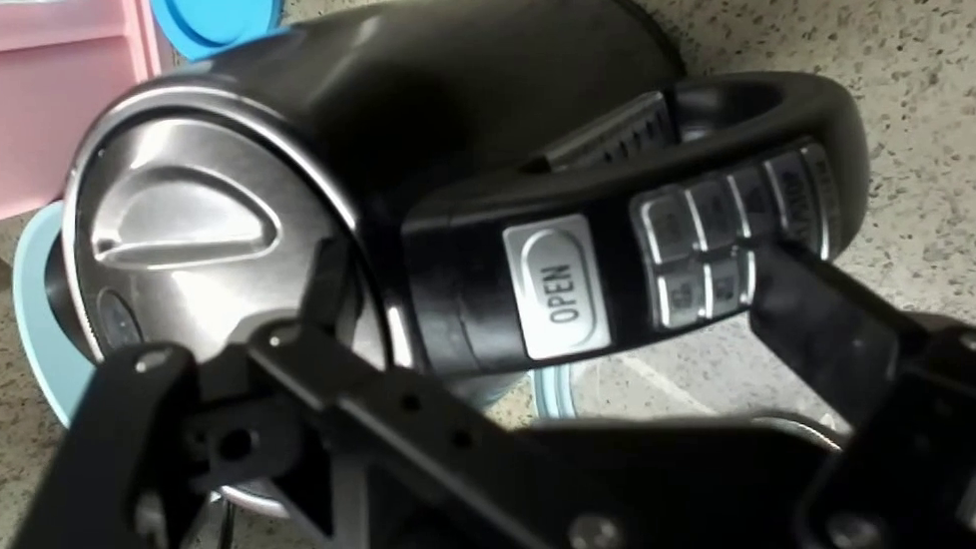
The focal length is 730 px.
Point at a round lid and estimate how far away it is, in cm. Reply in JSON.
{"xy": [203, 221], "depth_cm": 18.0}
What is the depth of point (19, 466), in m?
0.530
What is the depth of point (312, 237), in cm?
16.4
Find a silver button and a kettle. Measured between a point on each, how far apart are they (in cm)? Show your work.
Silver button: pixel (664, 211), depth ≈ 14.7 cm
Kettle: pixel (473, 131), depth ≈ 19.4 cm
Difference across the image ≈ 4.0 cm
Depth difference = 19.4 - 14.7 = 4.7 cm
Total distance = sqrt(difference across the image^2 + depth difference^2) = sqrt(4.0^2 + 4.7^2) = 6.2 cm
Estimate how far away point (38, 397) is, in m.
0.583
